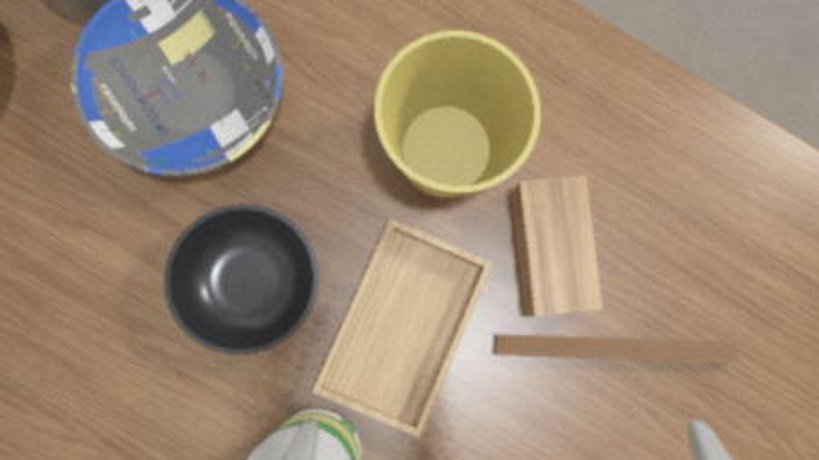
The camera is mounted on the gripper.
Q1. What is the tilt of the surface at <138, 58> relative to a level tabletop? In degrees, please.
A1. 37

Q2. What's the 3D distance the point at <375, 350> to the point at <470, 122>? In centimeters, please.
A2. 15.0

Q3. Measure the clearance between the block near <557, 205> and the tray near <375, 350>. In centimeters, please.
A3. 1.8

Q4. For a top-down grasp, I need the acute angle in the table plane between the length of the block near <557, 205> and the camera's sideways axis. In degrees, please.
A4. 85

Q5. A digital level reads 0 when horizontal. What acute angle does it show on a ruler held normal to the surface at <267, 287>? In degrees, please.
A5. 90

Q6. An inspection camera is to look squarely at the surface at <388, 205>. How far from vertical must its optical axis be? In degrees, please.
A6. 0

